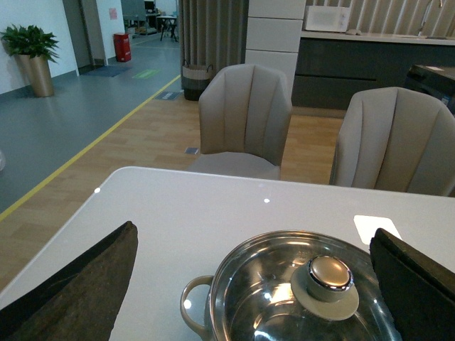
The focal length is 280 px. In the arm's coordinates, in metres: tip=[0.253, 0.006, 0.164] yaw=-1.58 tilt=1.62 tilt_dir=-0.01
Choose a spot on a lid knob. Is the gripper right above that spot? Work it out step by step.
Lid knob: pixel (330, 273)
Where the gripper would land: below the image
Error right in the image: about 0.100 m
Error up in the image: about 0.126 m
Image right, in the arm's axes = (cos(yaw), sin(yaw)) = (cos(-1.58), sin(-1.58)) = (-0.009, -1.000)
Image up, in the arm's axes = (-sin(yaw), cos(yaw)) = (1.000, -0.009)
Move = error right * image right + error up * image up = 0.100 * (-0.009, -1.000) + 0.126 * (1.000, -0.009) = (0.125, -0.101) m
Target = tip + move = (0.253, 0.006) + (0.125, -0.101) = (0.378, -0.095) m
Distance to move = sqrt(0.125^2 + (-0.101)^2) = 0.161 m
Lined up (within 0.02 m)? 0.161 >= 0.02, so no
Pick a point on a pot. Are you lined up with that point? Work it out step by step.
Pot: pixel (238, 302)
Where the gripper would land: below the image
Error right in the image: about 0.013 m
Error up in the image: about 0.165 m
Image right, in the arm's axes = (cos(yaw), sin(yaw)) = (cos(-1.58), sin(-1.58)) = (-0.009, -1.000)
Image up, in the arm's axes = (-sin(yaw), cos(yaw)) = (1.000, -0.009)
Move = error right * image right + error up * image up = 0.013 * (-0.009, -1.000) + 0.165 * (1.000, -0.009) = (0.165, -0.014) m
Target = tip + move = (0.253, 0.006) + (0.165, -0.014) = (0.418, -0.008) m
Distance to move = sqrt(0.165^2 + (-0.014)^2) = 0.166 m
Lined up (within 0.02 m)? 0.166 >= 0.02, so no
